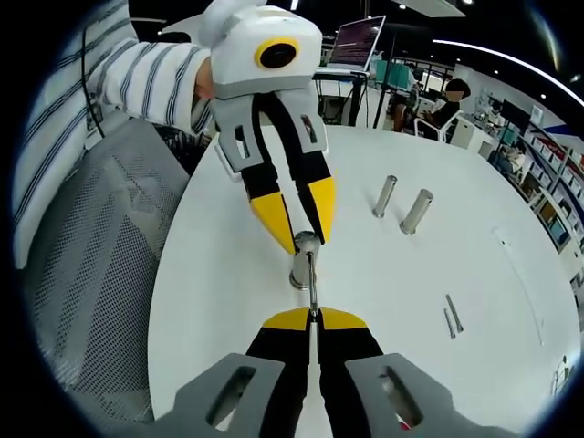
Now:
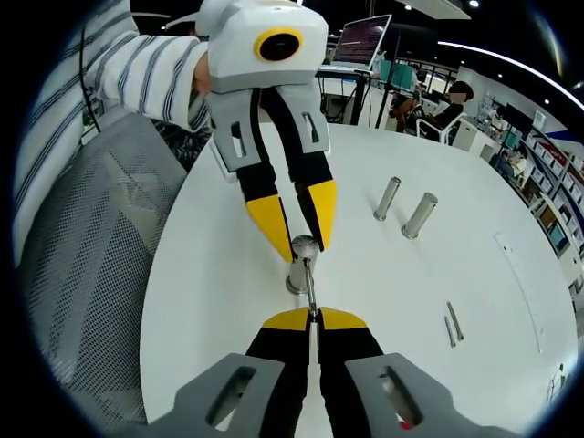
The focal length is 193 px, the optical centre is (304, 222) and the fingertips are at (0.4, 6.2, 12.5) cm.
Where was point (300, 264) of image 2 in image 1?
[303, 257]
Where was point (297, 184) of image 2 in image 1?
[298, 182]
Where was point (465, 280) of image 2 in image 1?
[463, 274]
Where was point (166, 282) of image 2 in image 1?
[173, 281]
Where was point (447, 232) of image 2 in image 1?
[444, 227]
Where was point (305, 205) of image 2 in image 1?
[306, 202]
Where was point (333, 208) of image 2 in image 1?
[332, 204]
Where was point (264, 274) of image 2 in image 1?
[267, 270]
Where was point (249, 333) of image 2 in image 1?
[251, 332]
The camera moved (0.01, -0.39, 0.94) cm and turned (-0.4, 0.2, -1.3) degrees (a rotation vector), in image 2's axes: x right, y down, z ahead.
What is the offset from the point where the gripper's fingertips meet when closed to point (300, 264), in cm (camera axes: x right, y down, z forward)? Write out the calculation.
Same point in image 1: (303, 257)
Lens distortion: small
With the camera's turn undone = (303, 257) rotated by (0.4, -0.2, 1.3) degrees = (302, 256)
Disparity in y = 256 − 264 = -8 px, too small to triangulate
Depth by eye ≈ 13.8 cm
Right of the camera = (x − centre x) × depth ÷ focal length = (300 − 304) × 13.8 ÷ 193 = -0.3 cm
Down from the camera = (y − centre y) × depth ÷ focal length = (264 − 222) × 13.8 ÷ 193 = 3.0 cm
Offset = (right, down, depth) − fingertips = (-0.3, 3.0, 13.8) − (0.4, 6.2, 12.5) = (-0.7, -3.2, 1.3) cm
Would closing now pinch that exact spot? no
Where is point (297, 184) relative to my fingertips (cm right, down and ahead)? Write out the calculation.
Same point in image 1: (298, 182)
Lens distortion: small
With the camera's turn undone = (298, 182) rotated by (0.4, -0.2, 1.3) degrees = (298, 180)
Disparity in y = 180 − 184 = -4 px, too small to triangulate
Depth by eye ≈ 13.4 cm
Right of the camera = (x − centre x) × depth ÷ focal length = (297 − 304) × 13.4 ÷ 193 = -0.5 cm
Down from the camera = (y − centre y) × depth ÷ focal length = (184 − 222) × 13.4 ÷ 193 = -2.6 cm
Offset = (right, down, depth) − fingertips = (-0.5, -2.6, 13.4) − (0.4, 6.2, 12.5) = (-0.9, -8.8, 0.9) cm
Would closing now pinch that exact spot? no
